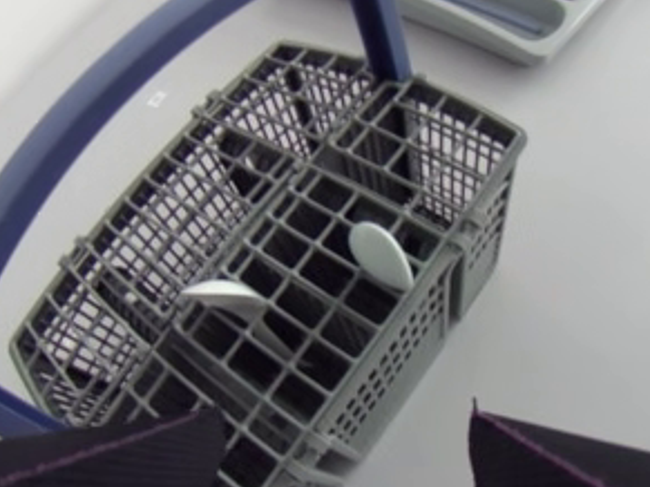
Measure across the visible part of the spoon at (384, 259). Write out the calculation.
True span ≈ 2.9 cm
Opposite edges: (352, 227), (412, 287)
Span in pixels = √((412 - 352)² + (287 - 227)²) = 85 px
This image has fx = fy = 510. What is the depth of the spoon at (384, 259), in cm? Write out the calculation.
Depth = focal length · true span / span in pixels = 510 · 2.9 / 85 = 17.4 cm
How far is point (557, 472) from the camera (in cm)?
6.1
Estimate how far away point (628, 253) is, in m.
0.303
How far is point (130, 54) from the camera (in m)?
0.109
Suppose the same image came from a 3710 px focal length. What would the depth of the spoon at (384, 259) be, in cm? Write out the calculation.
Depth = focal length · true span / span in pixels = 3710 · 2.9 / 85 = 126.6 cm
